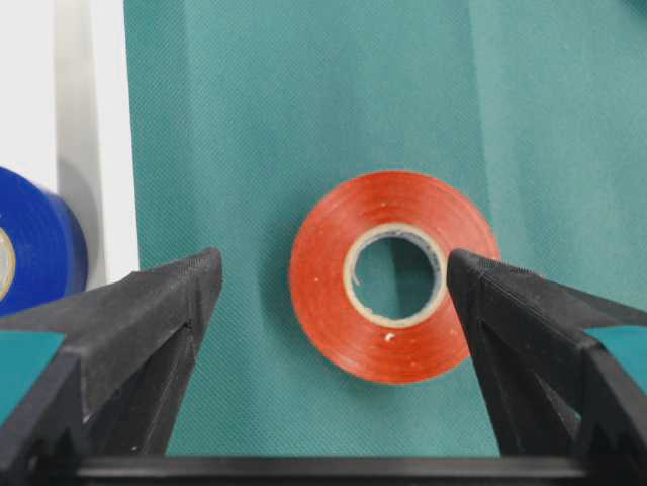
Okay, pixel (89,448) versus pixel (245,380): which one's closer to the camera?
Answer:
Pixel (89,448) sits closer.
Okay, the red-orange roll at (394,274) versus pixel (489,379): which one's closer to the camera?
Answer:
Pixel (489,379) sits closer.
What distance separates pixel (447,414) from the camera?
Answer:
Somewhere near 23.6 centimetres.
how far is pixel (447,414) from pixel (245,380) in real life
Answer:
Close to 7.5 centimetres.
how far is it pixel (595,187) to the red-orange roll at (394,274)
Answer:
Around 8.5 centimetres.
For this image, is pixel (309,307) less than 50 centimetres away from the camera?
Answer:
yes
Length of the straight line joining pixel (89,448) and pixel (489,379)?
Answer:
Roughly 8.1 centimetres.
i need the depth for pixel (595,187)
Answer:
Its depth is about 24.7 centimetres.
